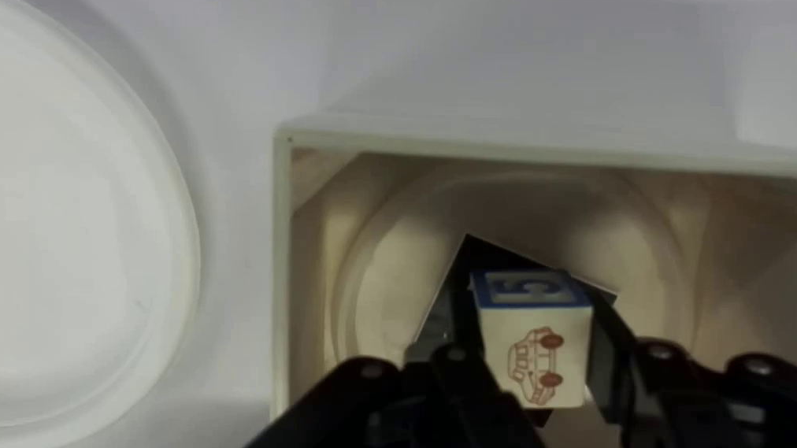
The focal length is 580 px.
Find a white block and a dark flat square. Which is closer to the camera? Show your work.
White block: at (538, 361), depth ~ 15.4 cm
Dark flat square: at (494, 256), depth ~ 18.8 cm
Compare the depths: 15.4 < 18.8
Answer: white block
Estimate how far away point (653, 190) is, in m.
0.185
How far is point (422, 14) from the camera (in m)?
0.170
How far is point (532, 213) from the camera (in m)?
0.184
